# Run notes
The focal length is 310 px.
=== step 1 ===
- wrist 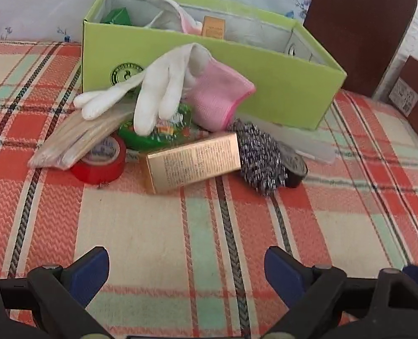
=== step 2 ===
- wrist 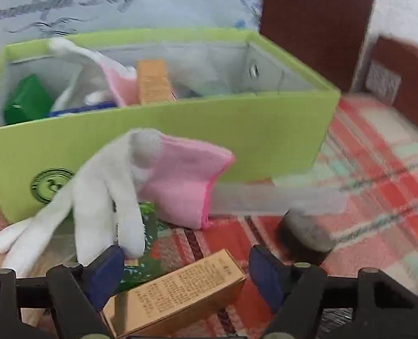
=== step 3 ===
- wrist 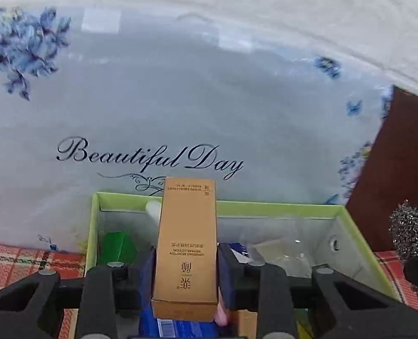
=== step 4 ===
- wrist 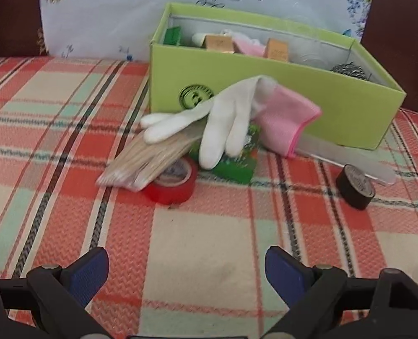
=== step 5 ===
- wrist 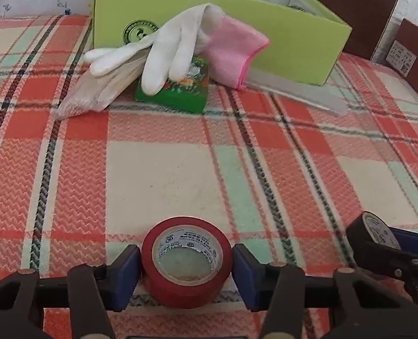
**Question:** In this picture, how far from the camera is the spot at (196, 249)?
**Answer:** approximately 16.1 cm

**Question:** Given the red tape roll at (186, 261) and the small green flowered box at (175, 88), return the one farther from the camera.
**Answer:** the small green flowered box

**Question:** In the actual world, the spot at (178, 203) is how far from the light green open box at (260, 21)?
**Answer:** approximately 20.5 cm

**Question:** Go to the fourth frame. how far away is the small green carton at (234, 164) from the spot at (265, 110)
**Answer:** approximately 6.9 cm

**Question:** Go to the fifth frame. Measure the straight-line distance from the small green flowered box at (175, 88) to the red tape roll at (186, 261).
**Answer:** approximately 14.9 cm

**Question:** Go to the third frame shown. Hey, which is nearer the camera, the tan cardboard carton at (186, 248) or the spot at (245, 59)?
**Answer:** the tan cardboard carton at (186, 248)

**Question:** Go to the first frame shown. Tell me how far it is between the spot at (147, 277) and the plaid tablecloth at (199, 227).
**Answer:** approximately 5.8 cm

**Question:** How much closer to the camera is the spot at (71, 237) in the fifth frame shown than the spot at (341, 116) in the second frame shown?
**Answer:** 23.2 cm

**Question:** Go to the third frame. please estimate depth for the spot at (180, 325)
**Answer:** approximately 21.8 cm

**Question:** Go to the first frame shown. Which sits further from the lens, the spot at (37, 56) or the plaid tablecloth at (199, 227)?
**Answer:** the spot at (37, 56)

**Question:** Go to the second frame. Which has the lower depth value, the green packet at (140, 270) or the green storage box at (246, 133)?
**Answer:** the green packet

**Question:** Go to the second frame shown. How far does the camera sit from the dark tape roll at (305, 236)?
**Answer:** approximately 21.3 cm

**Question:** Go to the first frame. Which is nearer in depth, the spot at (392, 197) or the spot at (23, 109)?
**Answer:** the spot at (23, 109)

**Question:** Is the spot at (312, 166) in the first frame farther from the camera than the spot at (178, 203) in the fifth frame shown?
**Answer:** yes

